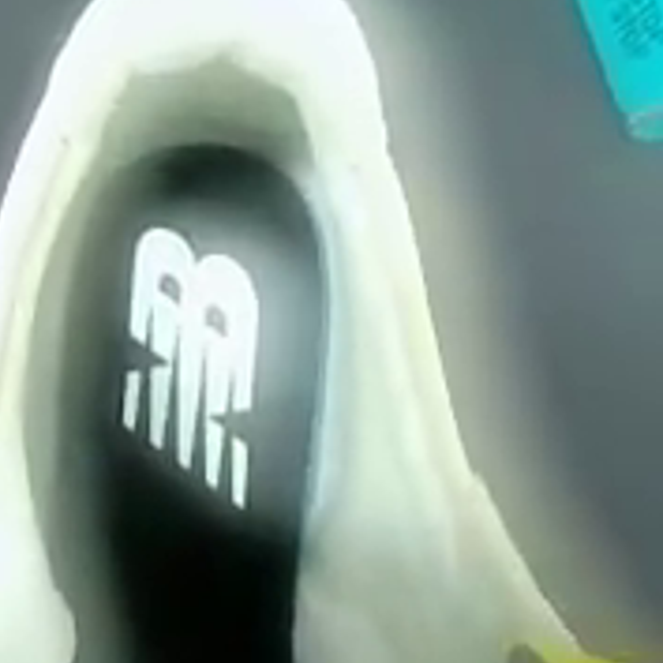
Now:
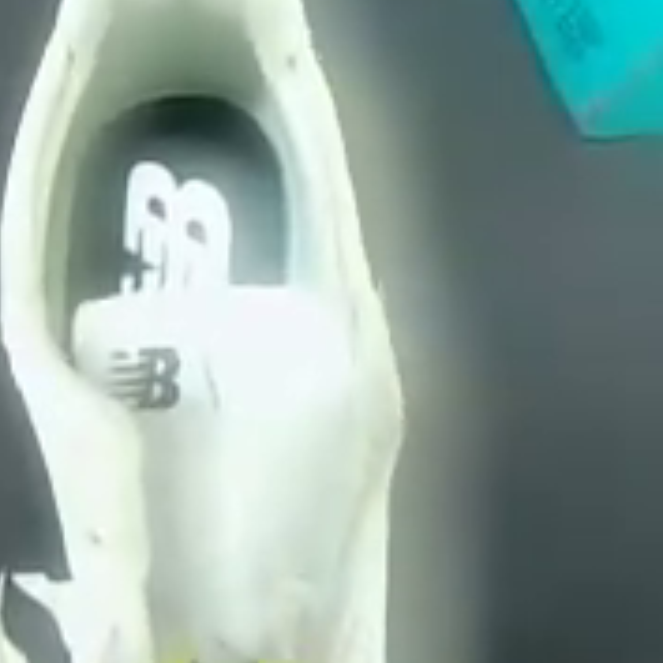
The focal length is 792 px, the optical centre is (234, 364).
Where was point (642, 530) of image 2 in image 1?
out of view
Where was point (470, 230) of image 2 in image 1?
[512, 248]
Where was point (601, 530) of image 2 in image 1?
[630, 581]
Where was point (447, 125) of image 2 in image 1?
[491, 125]
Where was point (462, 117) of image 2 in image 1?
[508, 116]
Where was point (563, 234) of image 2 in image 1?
[612, 254]
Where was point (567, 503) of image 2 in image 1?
[598, 554]
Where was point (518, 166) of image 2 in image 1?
[567, 175]
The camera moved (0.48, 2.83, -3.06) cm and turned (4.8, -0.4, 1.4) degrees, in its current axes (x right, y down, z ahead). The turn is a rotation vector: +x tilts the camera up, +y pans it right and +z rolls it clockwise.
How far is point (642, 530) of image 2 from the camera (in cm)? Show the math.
Match in image 1: out of view, so can't triangulate
Depth ~ 25.2 cm
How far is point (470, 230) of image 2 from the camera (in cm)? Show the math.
Match in image 1: (512, 248)
Lens distortion: too large to triangulate
Depth ~ 26.3 cm
